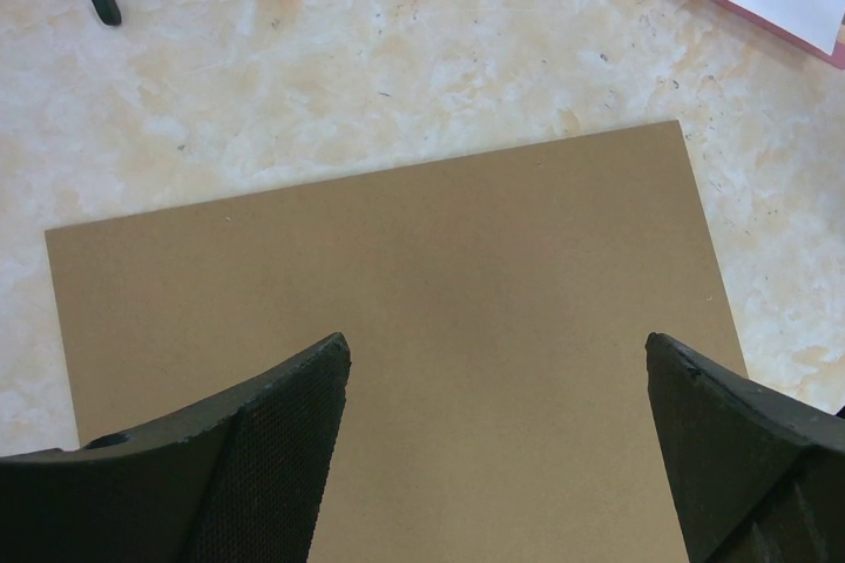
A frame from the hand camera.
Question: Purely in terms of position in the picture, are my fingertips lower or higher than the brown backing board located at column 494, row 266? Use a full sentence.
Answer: In the picture, the fingertips appear lower than the brown backing board located at column 494, row 266.

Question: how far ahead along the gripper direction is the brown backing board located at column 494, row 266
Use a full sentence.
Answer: The gripper's remaining advance to be level with the brown backing board located at column 494, row 266 is 138 millimetres.

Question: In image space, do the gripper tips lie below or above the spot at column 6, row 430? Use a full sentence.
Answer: In the image, the gripper tips are above the spot at column 6, row 430.

